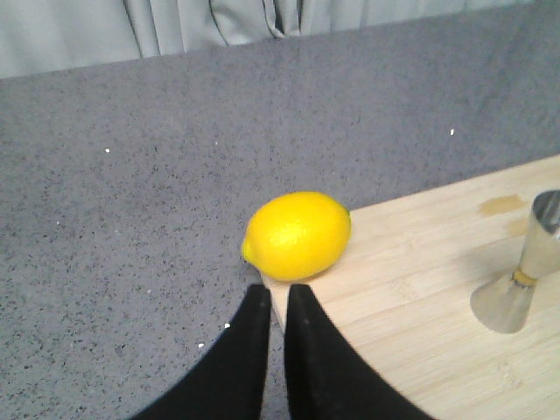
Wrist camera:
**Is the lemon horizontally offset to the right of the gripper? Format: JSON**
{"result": true}

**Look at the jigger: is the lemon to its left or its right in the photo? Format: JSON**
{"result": "left"}

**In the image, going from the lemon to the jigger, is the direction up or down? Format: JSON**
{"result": "down"}

